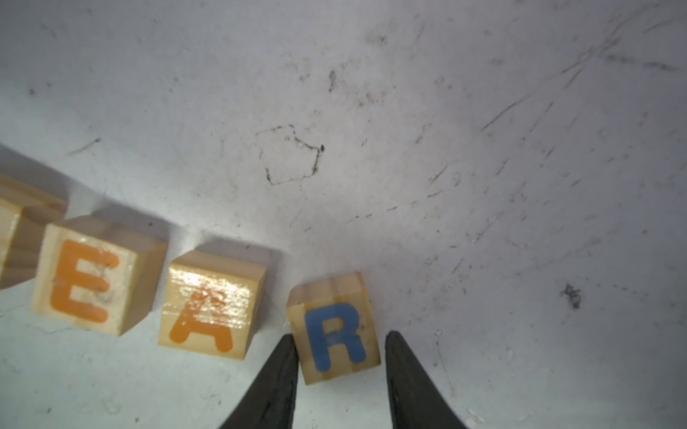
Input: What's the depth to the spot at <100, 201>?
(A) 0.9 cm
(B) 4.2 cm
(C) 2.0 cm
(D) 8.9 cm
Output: D
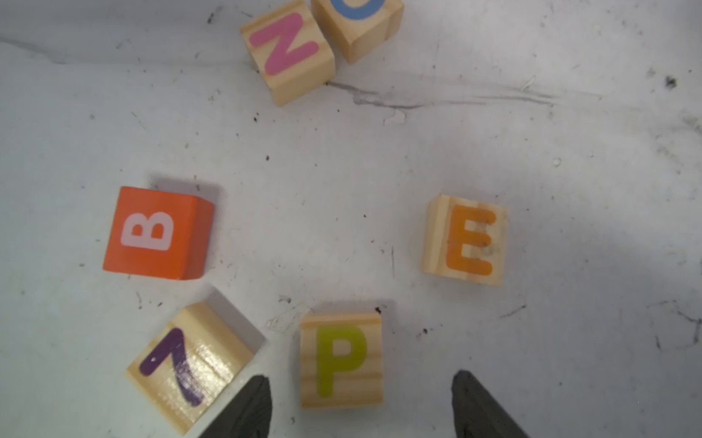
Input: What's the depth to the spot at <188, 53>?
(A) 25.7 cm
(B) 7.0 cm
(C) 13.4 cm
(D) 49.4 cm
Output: C
